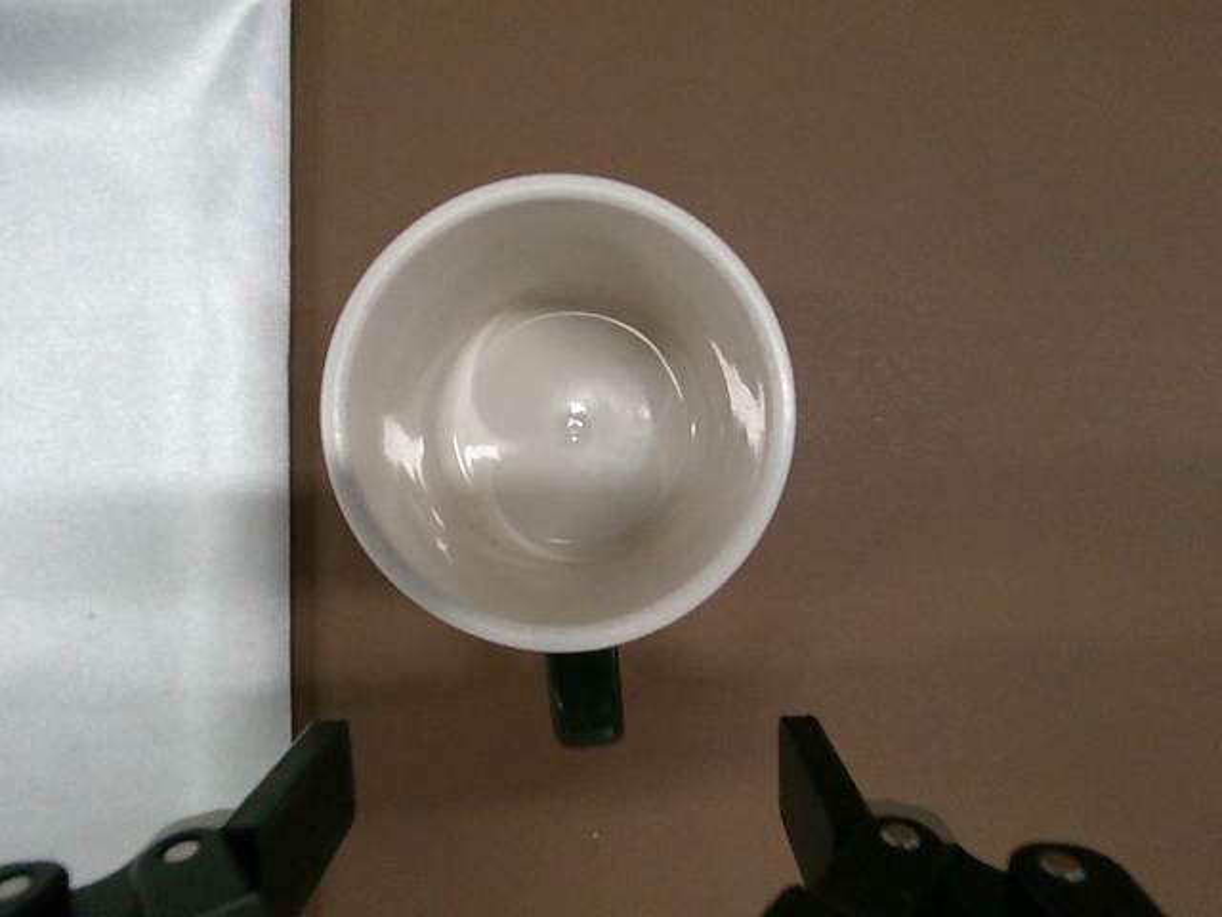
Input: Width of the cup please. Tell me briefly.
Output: About 10.1 cm.
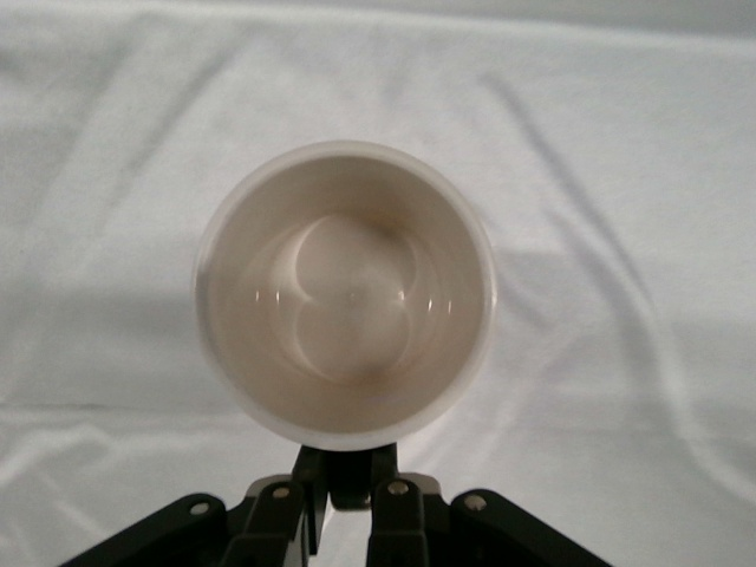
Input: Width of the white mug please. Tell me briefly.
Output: About 10.1 cm.
